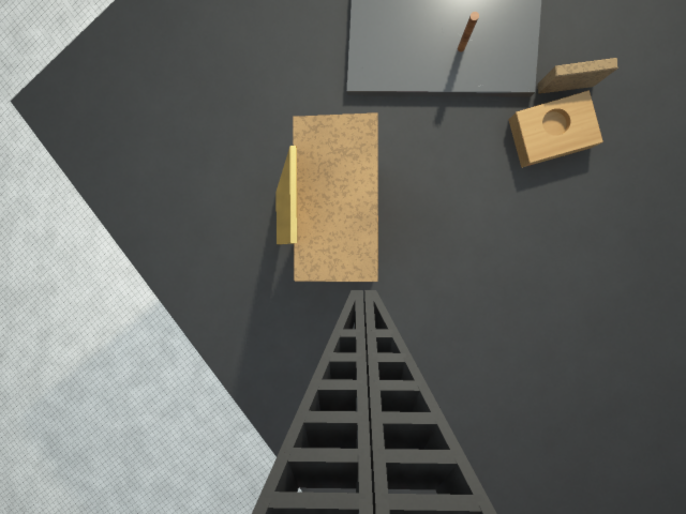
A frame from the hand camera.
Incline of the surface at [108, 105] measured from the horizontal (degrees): 0°
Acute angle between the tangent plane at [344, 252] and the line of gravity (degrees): 90°
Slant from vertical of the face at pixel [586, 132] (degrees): 90°
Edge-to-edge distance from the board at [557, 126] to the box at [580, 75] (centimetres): 1 centimeter
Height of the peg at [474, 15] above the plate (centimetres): 5 centimeters
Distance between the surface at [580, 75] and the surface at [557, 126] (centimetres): 4 centimeters
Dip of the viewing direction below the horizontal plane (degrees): 84°
